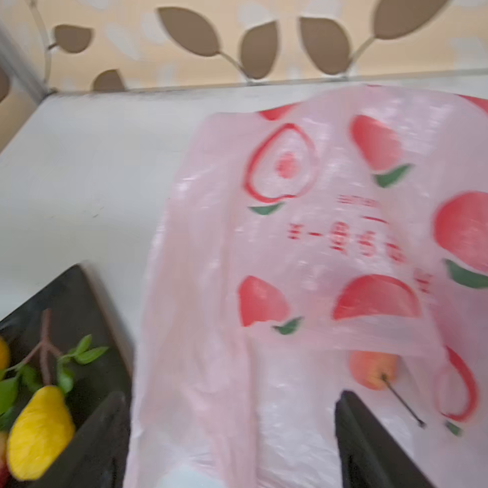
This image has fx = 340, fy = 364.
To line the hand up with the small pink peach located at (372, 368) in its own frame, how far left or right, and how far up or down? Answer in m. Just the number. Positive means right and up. +0.113, -0.130
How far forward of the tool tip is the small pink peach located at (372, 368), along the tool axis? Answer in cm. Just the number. 12.4
